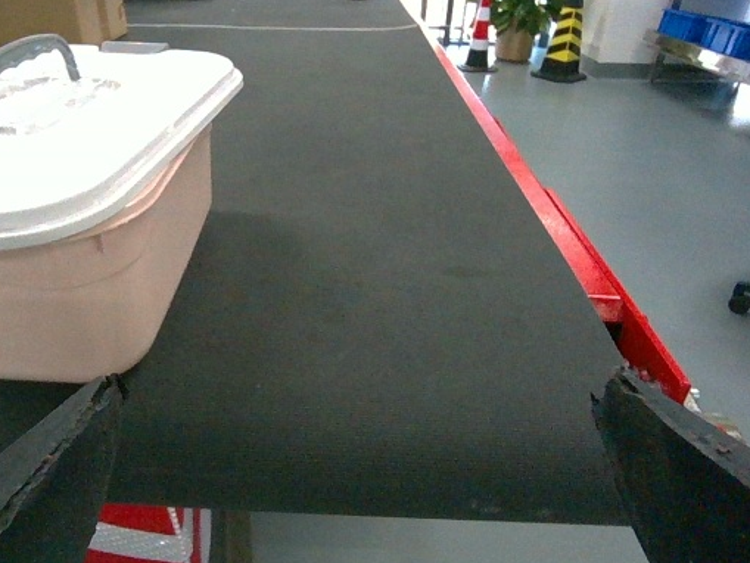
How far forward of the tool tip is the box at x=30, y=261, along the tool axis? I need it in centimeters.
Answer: 20.7 cm
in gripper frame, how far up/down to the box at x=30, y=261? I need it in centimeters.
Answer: 9.7 cm down
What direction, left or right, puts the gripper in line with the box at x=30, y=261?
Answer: Left
